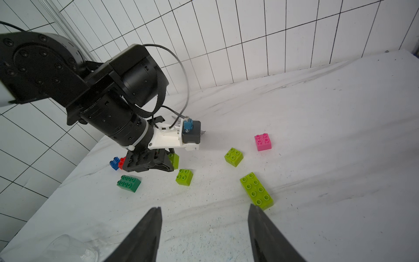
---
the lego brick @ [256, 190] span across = 1.3 in
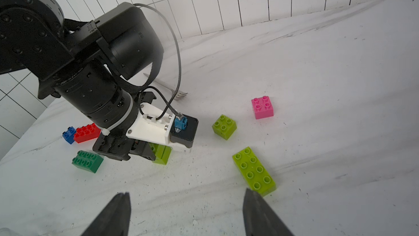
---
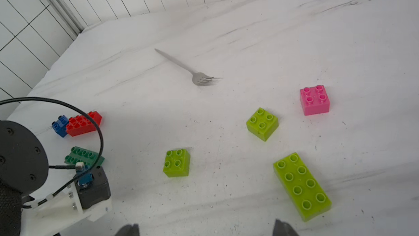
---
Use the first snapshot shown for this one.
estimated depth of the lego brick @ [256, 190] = 11.1 in
